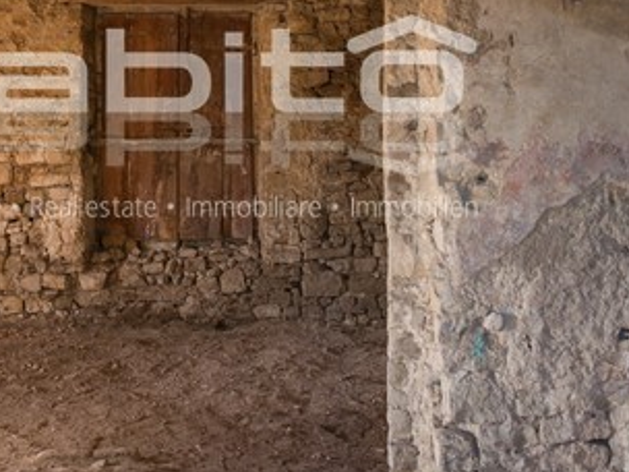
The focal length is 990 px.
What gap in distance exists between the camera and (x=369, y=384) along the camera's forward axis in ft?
18.9

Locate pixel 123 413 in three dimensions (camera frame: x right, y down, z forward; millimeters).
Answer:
(-1004, 911, 5176)

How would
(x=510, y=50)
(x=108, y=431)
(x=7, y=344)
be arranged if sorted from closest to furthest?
(x=510, y=50), (x=108, y=431), (x=7, y=344)

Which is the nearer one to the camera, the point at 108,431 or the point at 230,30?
the point at 108,431

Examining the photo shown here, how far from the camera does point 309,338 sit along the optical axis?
672 cm

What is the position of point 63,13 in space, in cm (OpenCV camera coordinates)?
(-181, -159, 682)

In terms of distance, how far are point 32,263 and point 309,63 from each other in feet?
8.22

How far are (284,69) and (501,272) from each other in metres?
4.42

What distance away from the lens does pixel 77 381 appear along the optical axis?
5.71m

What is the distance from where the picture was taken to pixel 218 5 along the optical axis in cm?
706

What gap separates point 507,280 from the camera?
10.1 ft

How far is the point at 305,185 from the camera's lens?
727 centimetres

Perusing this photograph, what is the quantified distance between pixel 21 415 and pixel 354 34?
12.0ft

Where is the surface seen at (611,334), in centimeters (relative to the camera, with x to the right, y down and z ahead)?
(86, 28, 315)

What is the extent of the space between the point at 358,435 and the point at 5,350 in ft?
8.65

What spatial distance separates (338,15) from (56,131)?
86.9 inches

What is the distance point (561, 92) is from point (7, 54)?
4.86 meters

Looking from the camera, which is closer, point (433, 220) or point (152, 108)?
point (433, 220)

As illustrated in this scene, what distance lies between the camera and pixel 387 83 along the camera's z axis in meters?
3.17

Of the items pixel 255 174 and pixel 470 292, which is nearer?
pixel 470 292

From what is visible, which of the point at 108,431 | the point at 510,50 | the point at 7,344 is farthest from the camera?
the point at 7,344

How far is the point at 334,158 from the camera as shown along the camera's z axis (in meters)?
7.29

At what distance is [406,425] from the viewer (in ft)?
10.7
